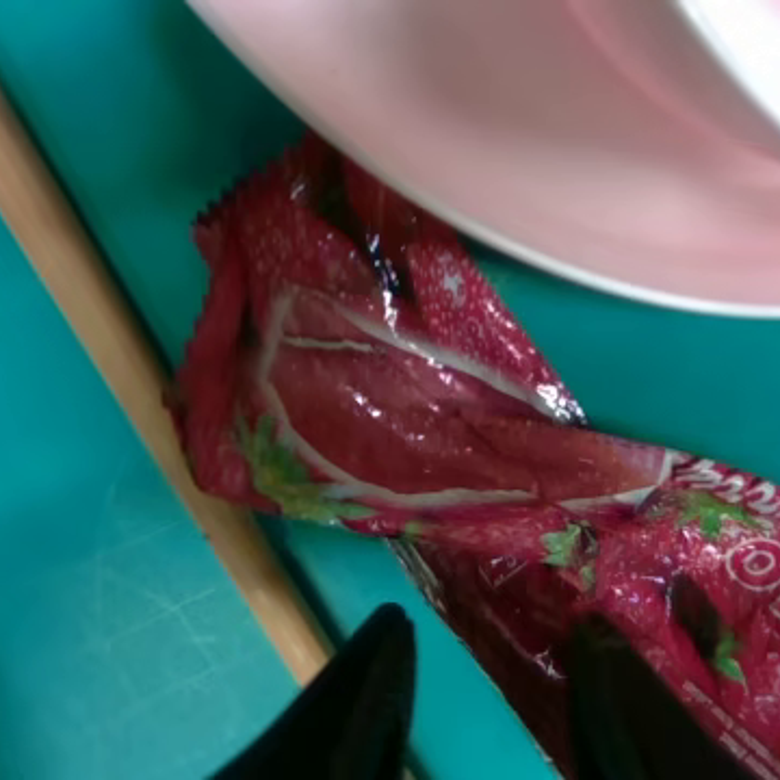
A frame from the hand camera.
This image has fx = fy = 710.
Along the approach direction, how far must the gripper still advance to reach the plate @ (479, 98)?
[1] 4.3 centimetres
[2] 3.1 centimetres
2

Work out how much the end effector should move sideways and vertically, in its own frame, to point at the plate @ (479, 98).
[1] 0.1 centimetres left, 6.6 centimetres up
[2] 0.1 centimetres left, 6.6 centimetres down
1

